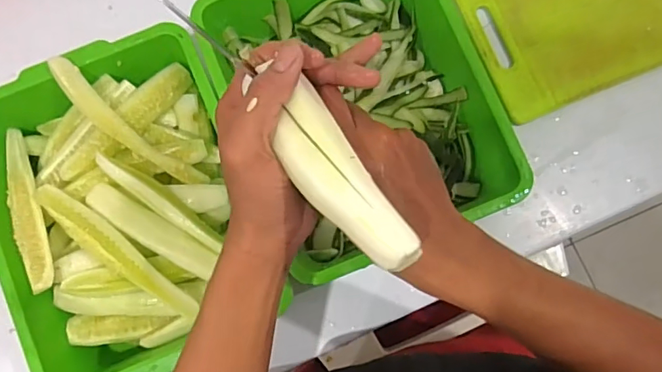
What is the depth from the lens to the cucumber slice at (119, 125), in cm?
47.9
